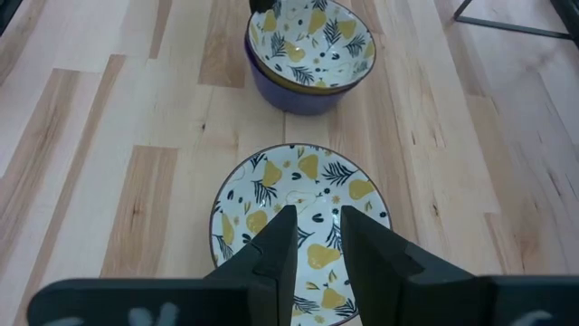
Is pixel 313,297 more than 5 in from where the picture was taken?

yes

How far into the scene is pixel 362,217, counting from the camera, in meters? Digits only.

0.093

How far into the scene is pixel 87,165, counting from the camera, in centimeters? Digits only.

24.1

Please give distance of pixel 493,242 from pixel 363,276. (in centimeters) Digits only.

26.3

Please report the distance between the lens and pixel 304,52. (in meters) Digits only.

0.312

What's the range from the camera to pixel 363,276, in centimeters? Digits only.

8.2

